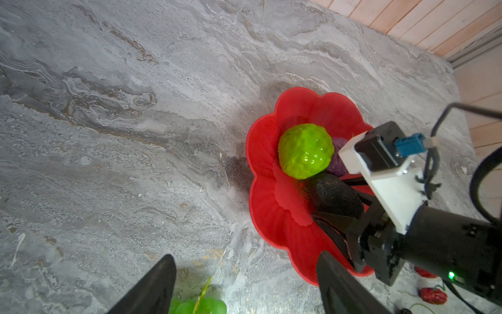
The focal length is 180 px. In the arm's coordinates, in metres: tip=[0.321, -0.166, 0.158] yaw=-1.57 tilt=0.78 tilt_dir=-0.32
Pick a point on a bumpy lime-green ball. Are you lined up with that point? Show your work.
Bumpy lime-green ball: pixel (306, 143)
Where the gripper would land, going straight down: (211, 234)
Gap right in the image: about 0.105 m
Gap up in the image: about 0.103 m
Image right, in the arm's axes = (cos(yaw), sin(yaw)) = (cos(-1.57), sin(-1.57)) = (0.001, -1.000)
Image up, in the arm's axes = (-sin(yaw), cos(yaw)) = (1.000, 0.001)
Move = gap right * image right + gap up * image up = 0.105 * (0.001, -1.000) + 0.103 * (1.000, 0.001) = (0.103, -0.105) m
Target = tip + move = (0.321, -0.166) + (0.103, -0.105) = (0.424, -0.271) m
Distance to move = sqrt(0.103^2 + (-0.105)^2) = 0.147 m
Lined up (within 0.02 m)? 0.147 >= 0.02, so no
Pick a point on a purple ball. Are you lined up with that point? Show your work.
Purple ball: pixel (337, 168)
Where the gripper would land, going straight down: (211, 234)
Gap right in the image: about 0.173 m
Gap up in the image: about 0.082 m
Image right, in the arm's axes = (cos(yaw), sin(yaw)) = (cos(-1.57), sin(-1.57)) = (0.001, -1.000)
Image up, in the arm's axes = (-sin(yaw), cos(yaw)) = (1.000, 0.001)
Move = gap right * image right + gap up * image up = 0.173 * (0.001, -1.000) + 0.082 * (1.000, 0.001) = (0.082, -0.173) m
Target = tip + move = (0.321, -0.166) + (0.082, -0.173) = (0.403, -0.339) m
Distance to move = sqrt(0.082^2 + (-0.173)^2) = 0.191 m
Lined up (within 0.02 m)? 0.191 >= 0.02, so no
